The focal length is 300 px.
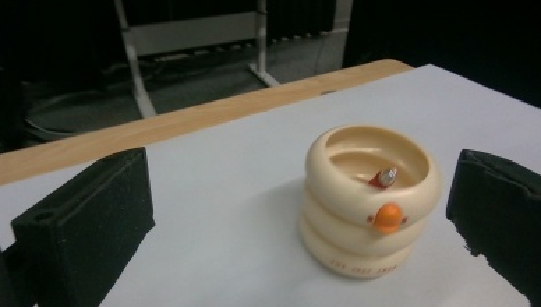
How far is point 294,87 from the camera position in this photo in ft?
1.89

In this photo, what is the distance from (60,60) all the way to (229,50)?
1145mm

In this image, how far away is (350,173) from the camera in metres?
0.30

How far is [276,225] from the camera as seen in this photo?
0.994 ft

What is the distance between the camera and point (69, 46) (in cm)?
141.0

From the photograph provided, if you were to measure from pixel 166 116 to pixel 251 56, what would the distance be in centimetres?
186.6

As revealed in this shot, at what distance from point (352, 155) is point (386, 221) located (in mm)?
95

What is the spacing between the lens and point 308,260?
275mm

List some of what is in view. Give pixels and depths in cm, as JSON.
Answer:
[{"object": "ringed cream holder", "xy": [370, 196], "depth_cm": 20.1}]

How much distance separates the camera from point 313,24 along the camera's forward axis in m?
2.58

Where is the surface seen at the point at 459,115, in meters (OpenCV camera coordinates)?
(0.298, -0.061, 0.474)

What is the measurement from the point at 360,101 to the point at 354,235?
1.075ft

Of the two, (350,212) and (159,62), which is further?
(159,62)

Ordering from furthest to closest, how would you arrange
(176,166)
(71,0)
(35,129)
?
(35,129)
(71,0)
(176,166)

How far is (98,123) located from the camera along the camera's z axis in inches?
60.51

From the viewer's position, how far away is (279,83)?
191.7cm

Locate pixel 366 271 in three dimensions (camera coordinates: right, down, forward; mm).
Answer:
(76, 94, 241)
